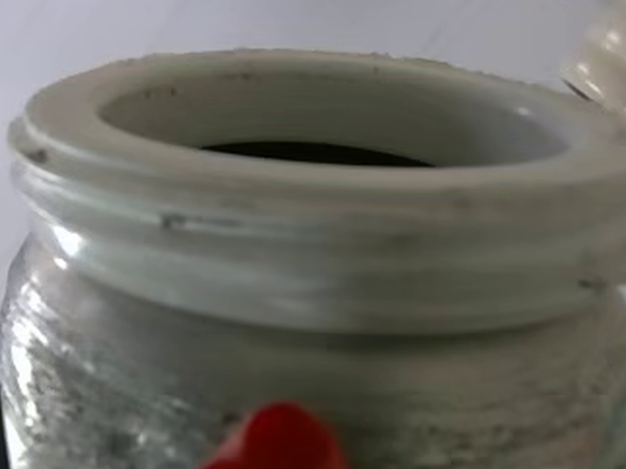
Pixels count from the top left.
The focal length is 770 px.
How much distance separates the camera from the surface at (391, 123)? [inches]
2.8in.

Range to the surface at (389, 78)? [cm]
7.1cm.

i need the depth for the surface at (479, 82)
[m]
0.071m.

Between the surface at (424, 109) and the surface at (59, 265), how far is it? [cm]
3.5cm.

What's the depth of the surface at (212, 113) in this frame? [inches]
2.7in.

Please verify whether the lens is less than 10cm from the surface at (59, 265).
Yes.

